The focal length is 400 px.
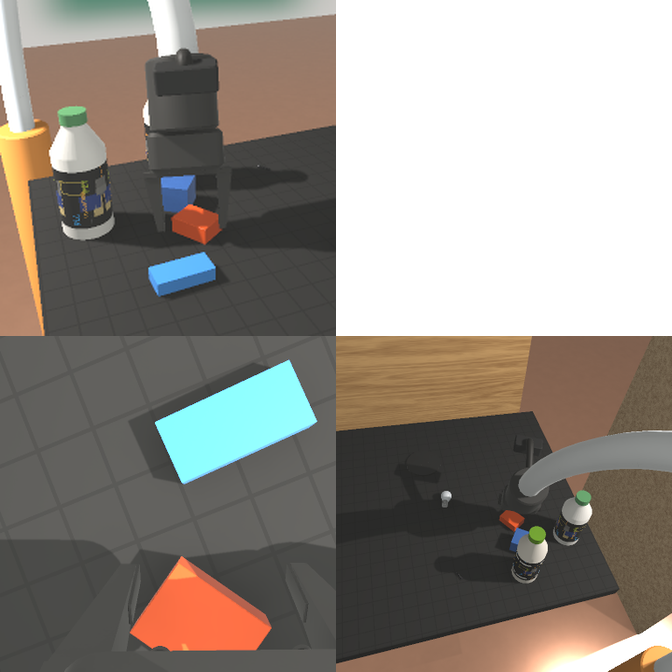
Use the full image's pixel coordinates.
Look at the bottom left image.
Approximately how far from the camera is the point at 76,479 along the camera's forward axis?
0.617ft

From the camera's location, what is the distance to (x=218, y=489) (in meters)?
0.181

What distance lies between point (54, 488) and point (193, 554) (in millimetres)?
71

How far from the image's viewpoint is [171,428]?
169mm

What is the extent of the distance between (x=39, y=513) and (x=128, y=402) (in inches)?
2.57

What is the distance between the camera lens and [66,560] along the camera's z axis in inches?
7.45

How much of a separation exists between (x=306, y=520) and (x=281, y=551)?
1.7 centimetres

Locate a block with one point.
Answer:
[199,615]

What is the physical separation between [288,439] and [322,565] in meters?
0.058

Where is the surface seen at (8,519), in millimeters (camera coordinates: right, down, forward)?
(-73, 7, 192)

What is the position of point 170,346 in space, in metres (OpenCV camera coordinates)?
(0.001, -0.071, 0.183)

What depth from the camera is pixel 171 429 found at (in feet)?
0.553

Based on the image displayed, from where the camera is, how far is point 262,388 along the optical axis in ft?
0.539

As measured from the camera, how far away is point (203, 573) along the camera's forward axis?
0.583 feet

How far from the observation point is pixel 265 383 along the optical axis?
0.164 metres
